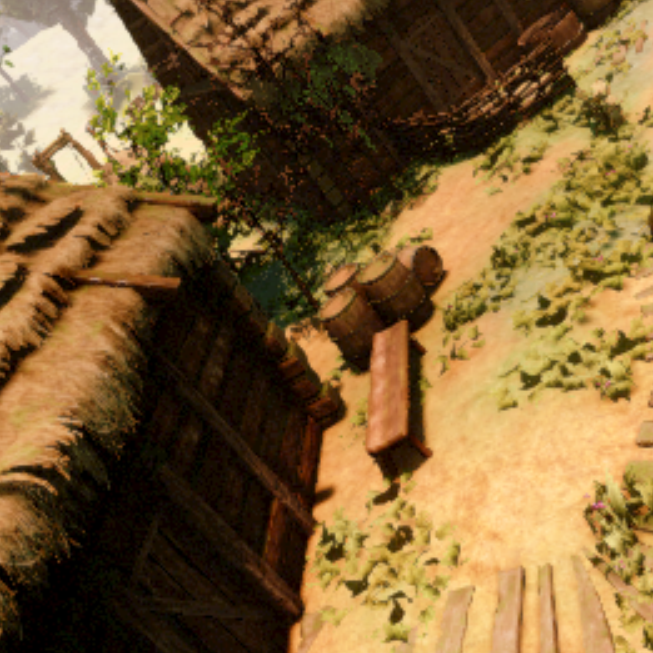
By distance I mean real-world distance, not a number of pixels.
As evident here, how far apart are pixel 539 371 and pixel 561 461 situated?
121 cm

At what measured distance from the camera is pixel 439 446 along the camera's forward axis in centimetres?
906

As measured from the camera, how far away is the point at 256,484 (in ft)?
29.4

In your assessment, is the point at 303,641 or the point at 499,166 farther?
the point at 499,166

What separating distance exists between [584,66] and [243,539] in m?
11.6

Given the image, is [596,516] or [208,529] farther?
[208,529]

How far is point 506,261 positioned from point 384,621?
5431 millimetres

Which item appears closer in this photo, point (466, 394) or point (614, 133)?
point (466, 394)

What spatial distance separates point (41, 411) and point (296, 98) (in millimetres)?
11500

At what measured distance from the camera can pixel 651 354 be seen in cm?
814

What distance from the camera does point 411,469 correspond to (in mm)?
9092

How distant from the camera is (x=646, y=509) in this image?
6888 mm

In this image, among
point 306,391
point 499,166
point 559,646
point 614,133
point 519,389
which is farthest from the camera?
point 499,166

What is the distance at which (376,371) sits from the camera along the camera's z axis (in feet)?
33.0

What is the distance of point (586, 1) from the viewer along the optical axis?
16.0 metres

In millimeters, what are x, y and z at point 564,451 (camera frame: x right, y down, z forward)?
(2281, 1160, 7882)

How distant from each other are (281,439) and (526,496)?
324cm

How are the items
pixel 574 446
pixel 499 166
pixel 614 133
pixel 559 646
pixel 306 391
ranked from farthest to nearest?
pixel 499 166 > pixel 614 133 > pixel 306 391 > pixel 574 446 > pixel 559 646

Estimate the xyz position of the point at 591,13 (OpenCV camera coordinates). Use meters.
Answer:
(5.45, -6.48, 16.08)

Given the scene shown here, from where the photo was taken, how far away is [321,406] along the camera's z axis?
10739mm

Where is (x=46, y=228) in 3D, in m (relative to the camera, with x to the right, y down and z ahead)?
(-3.15, -1.13, 8.86)

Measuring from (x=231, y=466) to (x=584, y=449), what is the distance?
3.61m

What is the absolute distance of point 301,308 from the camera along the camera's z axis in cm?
1531
